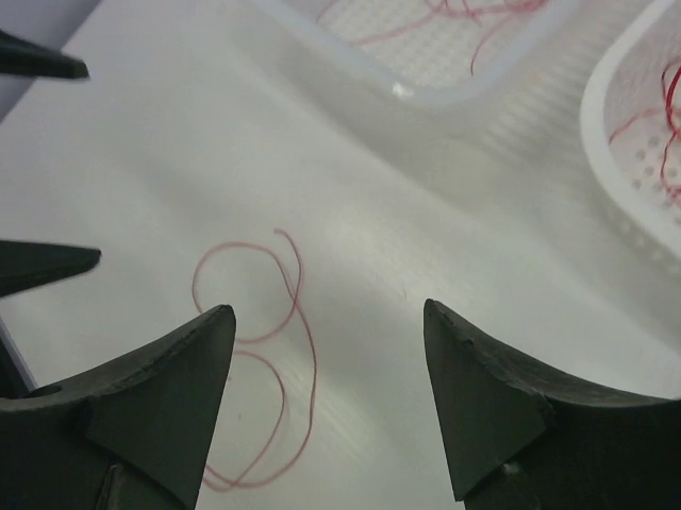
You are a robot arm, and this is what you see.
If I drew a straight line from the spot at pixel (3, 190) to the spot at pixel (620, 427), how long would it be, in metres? I'd say 0.621 metres.
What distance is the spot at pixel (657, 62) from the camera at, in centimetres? Around 24.6 centimetres.
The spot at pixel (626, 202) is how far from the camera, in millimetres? Looks like 191 millimetres.
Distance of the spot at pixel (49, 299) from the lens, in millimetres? About 416 millimetres from the camera.
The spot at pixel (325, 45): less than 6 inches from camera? no
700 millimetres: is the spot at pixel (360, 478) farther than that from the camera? no
